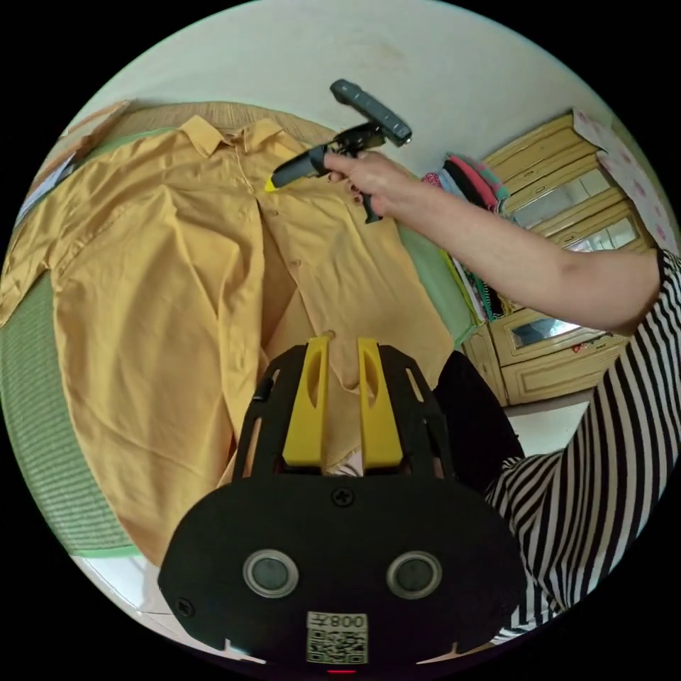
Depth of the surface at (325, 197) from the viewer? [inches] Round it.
12 in
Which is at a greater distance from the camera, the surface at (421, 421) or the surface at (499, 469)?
the surface at (499, 469)
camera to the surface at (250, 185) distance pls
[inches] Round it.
9 in
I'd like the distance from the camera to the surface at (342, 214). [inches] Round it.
12 in
